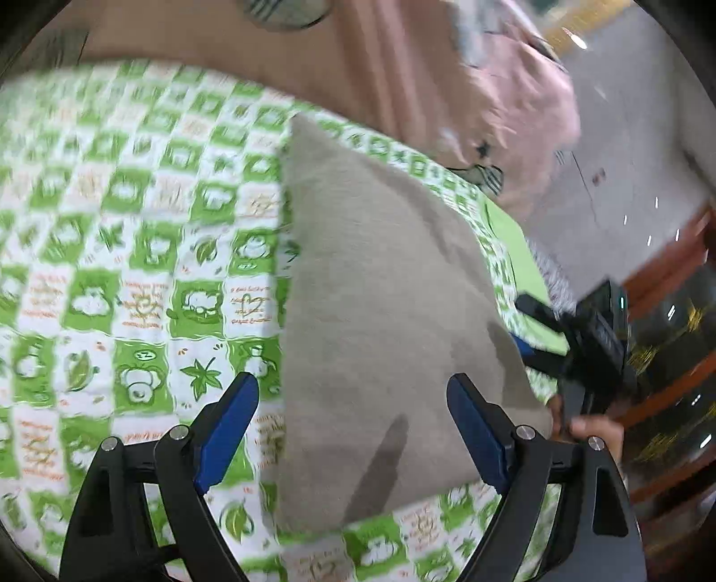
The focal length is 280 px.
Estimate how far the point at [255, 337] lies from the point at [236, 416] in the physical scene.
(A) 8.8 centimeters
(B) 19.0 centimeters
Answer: (A)
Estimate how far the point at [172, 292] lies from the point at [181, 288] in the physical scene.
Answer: 0.7 centimeters
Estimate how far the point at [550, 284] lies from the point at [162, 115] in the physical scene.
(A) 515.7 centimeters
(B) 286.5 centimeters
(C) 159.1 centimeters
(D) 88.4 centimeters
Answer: (C)
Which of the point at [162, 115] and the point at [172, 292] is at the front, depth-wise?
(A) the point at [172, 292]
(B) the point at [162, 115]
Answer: (A)
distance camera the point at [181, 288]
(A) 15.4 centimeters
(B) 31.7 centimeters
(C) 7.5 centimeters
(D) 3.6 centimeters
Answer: (A)
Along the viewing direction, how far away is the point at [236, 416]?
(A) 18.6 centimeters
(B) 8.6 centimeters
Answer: (B)
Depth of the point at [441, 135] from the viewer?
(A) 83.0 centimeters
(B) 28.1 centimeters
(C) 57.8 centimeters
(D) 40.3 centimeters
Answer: (D)
